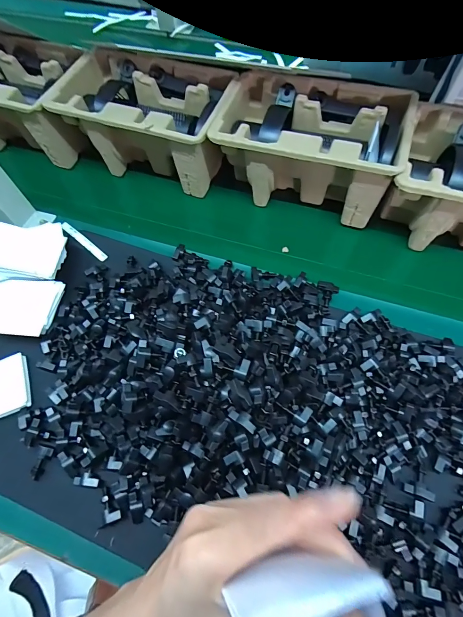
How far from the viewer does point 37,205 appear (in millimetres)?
568

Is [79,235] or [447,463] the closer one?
[447,463]

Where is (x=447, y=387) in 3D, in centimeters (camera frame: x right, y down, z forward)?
(21.4, 7.9, 32.4)

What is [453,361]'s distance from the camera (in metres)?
0.335

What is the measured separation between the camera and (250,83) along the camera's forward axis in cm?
44.3

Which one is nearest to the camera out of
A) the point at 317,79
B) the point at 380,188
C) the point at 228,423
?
the point at 228,423

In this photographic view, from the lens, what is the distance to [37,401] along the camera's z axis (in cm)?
34.6

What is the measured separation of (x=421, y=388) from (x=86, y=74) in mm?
586

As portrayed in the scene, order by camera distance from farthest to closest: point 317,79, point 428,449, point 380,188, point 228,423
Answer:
1. point 317,79
2. point 380,188
3. point 428,449
4. point 228,423

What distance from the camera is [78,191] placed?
1.786ft

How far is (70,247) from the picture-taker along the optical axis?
0.424m

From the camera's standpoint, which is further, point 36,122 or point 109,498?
point 36,122

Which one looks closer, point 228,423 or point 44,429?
point 228,423

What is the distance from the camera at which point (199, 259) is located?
41.5cm

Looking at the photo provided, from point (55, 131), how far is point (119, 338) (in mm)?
340

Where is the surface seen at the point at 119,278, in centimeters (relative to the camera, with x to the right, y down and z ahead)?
(-13.9, -3.7, 40.5)

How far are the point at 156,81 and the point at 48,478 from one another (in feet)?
1.651

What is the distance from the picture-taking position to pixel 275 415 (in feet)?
0.958

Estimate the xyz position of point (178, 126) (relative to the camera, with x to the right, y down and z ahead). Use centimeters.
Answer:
(-7.1, -24.4, 43.9)

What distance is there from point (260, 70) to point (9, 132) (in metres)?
0.400

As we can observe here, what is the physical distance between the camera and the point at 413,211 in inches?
15.86

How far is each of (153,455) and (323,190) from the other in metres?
0.385

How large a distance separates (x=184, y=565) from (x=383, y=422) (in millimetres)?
237
